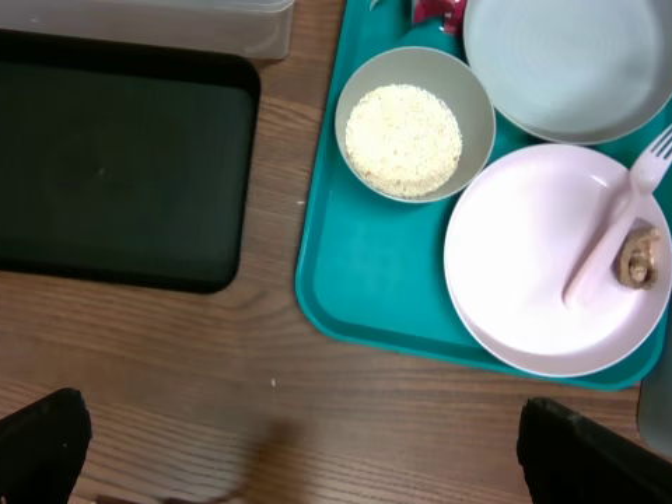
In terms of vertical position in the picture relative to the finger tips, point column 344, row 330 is further up.
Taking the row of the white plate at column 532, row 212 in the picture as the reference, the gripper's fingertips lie below it.
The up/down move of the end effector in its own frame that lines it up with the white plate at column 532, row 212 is 64 millimetres down.
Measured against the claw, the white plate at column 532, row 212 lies right.
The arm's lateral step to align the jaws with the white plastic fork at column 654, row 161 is 275 millimetres to the right.
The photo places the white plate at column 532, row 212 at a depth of 380 millimetres.
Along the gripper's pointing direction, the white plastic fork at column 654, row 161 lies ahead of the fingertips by 280 millimetres.
